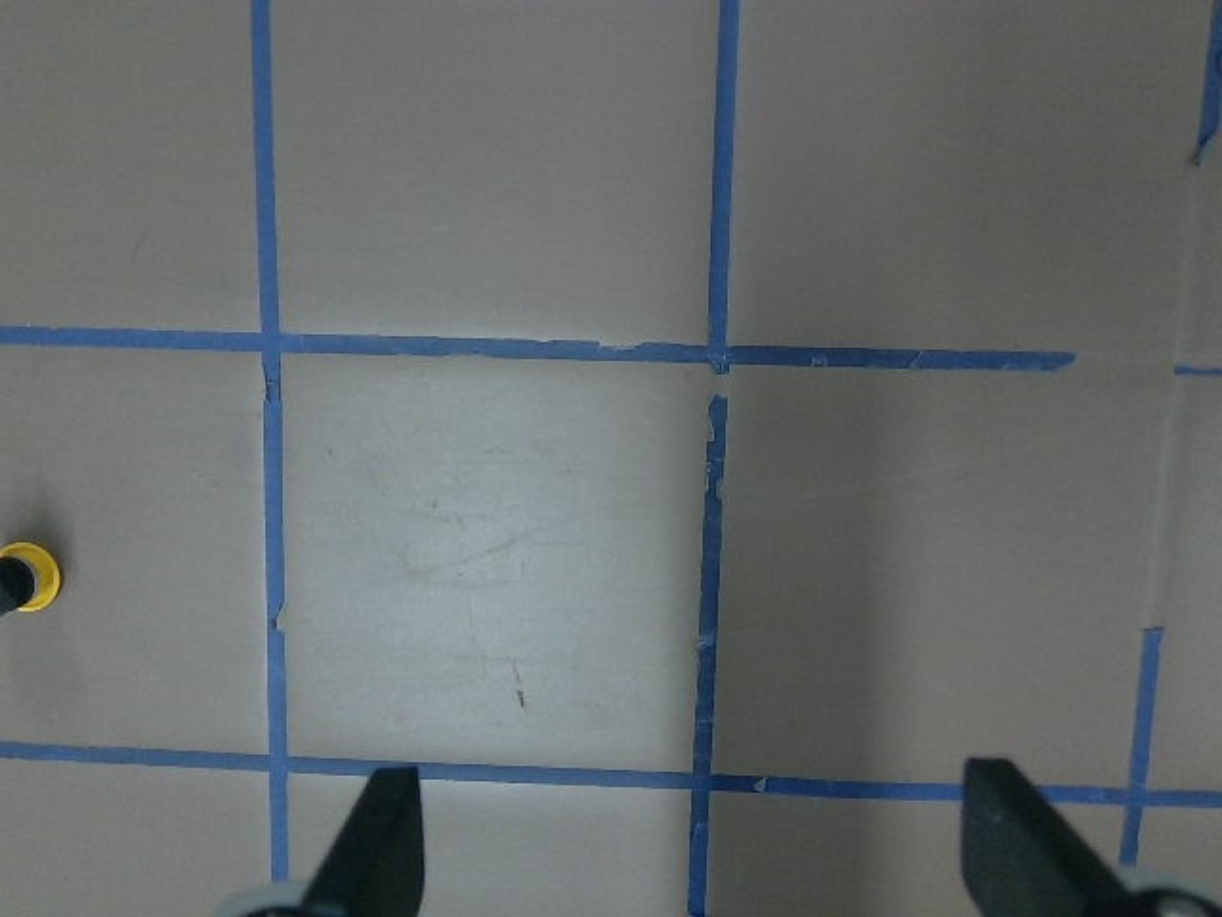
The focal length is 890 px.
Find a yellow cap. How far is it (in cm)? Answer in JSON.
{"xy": [31, 554], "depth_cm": 48.5}
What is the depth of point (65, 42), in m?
0.458
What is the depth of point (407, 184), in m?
0.462
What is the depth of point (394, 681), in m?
0.496
